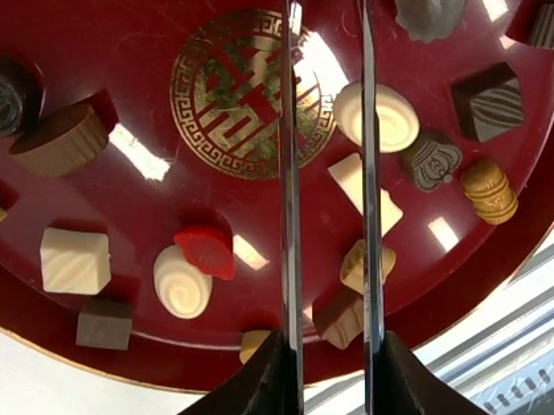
Measuring horizontal pixel position from the image's left edge, is the gold ornamental emblem at (225,79) nearer to that edge than the chocolate at (489,99)?
Answer: yes
Which way would a fan aimed from the chocolate at (489,99) at the gold ornamental emblem at (225,79) push the air, right or left as seen by the camera?
Answer: left
